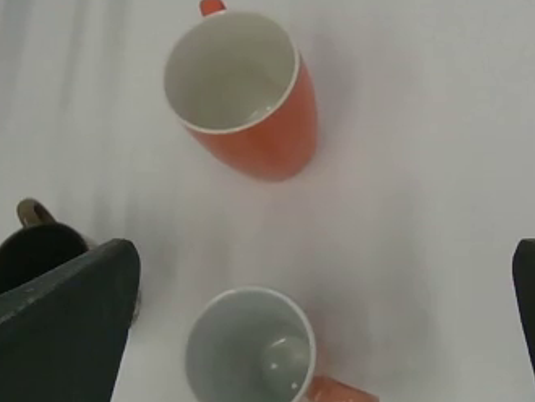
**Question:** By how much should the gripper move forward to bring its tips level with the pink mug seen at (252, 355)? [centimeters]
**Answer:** 7.6 cm.

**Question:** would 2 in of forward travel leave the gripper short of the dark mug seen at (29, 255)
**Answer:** Yes.

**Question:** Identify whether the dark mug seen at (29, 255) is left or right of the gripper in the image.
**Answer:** Left.

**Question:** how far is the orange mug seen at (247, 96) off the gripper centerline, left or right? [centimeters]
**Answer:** Left 5.8 cm.

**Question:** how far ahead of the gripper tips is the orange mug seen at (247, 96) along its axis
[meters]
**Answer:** 0.228 m.

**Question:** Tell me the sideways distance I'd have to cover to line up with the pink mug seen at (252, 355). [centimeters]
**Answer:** Left 4.8 cm.

